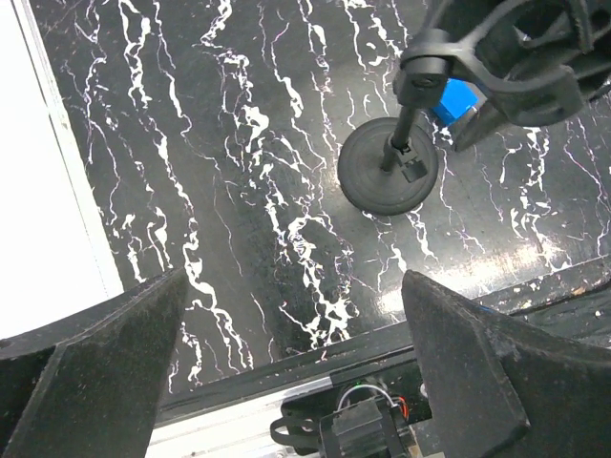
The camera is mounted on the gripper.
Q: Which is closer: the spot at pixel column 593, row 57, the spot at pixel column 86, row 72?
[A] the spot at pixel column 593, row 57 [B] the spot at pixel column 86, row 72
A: [A] the spot at pixel column 593, row 57
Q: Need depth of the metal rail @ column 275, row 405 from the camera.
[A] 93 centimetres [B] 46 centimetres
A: [B] 46 centimetres
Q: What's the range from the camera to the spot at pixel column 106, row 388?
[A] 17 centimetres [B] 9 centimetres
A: [B] 9 centimetres
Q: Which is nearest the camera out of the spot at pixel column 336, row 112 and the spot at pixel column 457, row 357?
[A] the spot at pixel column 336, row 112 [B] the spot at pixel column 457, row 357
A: [B] the spot at pixel column 457, row 357
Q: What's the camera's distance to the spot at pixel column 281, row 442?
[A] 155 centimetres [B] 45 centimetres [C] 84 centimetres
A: [B] 45 centimetres
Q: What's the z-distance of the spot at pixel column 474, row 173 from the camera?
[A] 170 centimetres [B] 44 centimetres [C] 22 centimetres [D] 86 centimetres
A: [B] 44 centimetres
